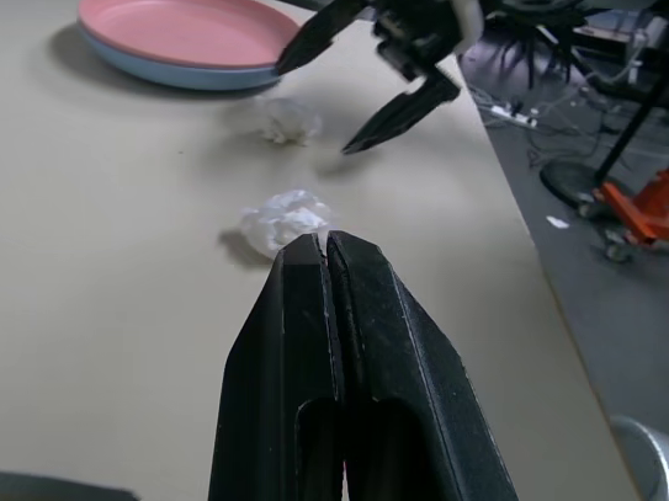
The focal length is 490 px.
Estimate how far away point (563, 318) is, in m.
0.25
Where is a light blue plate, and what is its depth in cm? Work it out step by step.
Pixel: (200, 79)
Endpoints: (94, 49), (262, 86)
Size in the image = sqrt((262 - 94)**2 + (86 - 49)**2) = 172 px
True size ~ 12.4 cm
Depth = focal length * true size / size in the image = 490 * 12.4 / 172 = 35.3 cm
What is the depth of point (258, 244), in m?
0.23
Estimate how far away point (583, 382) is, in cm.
21.7
